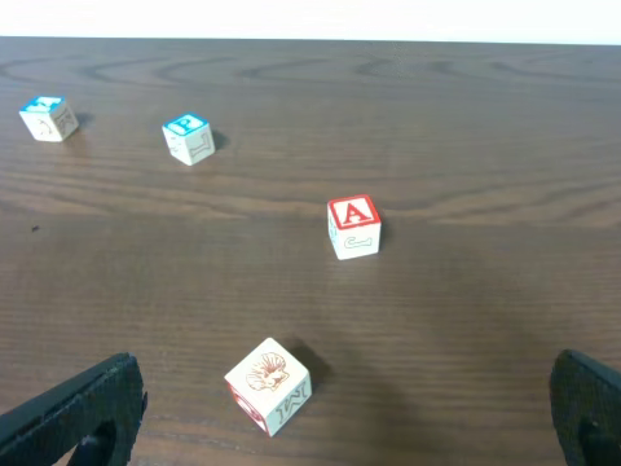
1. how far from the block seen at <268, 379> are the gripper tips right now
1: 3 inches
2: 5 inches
2
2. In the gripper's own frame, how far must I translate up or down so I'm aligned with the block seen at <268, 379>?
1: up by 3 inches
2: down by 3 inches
2
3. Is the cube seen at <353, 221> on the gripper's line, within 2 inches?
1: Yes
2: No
1
